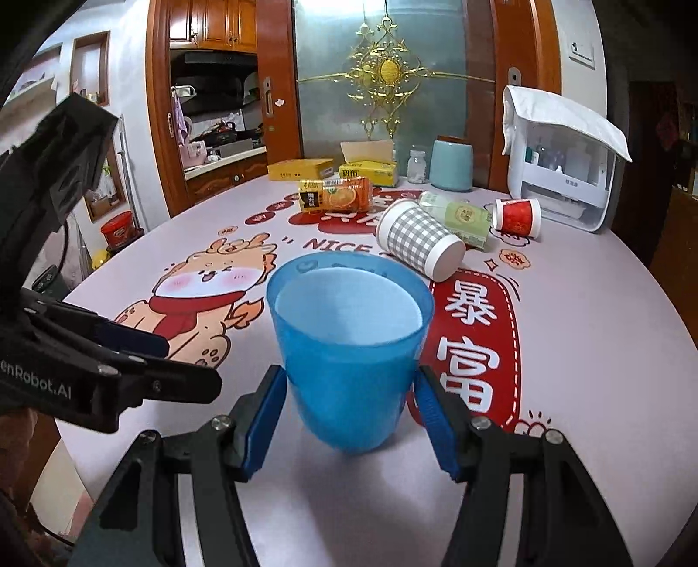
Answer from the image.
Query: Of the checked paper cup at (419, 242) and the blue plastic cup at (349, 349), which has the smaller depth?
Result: The blue plastic cup.
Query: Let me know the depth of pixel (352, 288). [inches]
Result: 4.8 inches.
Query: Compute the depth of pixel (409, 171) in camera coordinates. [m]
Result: 0.630 metres.
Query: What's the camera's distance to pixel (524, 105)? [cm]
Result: 33.6 centimetres.
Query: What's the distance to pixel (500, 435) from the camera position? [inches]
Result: 2.6 inches.
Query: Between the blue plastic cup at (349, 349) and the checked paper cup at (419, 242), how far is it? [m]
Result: 0.207 metres.
